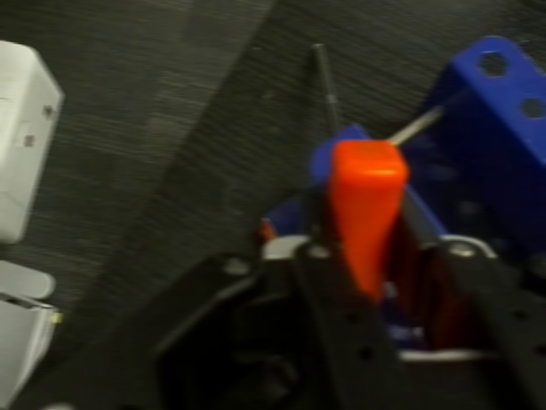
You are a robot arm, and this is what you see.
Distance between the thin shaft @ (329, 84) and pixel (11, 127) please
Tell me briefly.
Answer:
Between the thin shaft @ (329, 84) and pixel (11, 127), the distance is 41.5 in.
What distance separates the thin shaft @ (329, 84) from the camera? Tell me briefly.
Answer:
The distance between the lens and the thin shaft @ (329, 84) is 11.3 in.
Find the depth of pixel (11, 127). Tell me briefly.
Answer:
Relative to the camera, pixel (11, 127) sits at a depth of 45.6 in.
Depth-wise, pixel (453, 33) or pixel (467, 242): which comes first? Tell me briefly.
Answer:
Checking pixel (453, 33) against pixel (467, 242), the one with less depth is pixel (467, 242).
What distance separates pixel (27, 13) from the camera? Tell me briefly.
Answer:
Looking through the camera, pixel (27, 13) is about 57.8 in away.
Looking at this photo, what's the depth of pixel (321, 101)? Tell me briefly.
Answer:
Seen from the camera, pixel (321, 101) lies at a depth of 11.2 in.
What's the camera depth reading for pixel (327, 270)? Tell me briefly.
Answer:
Pixel (327, 270) has a depth from the camera of 4.7 in.
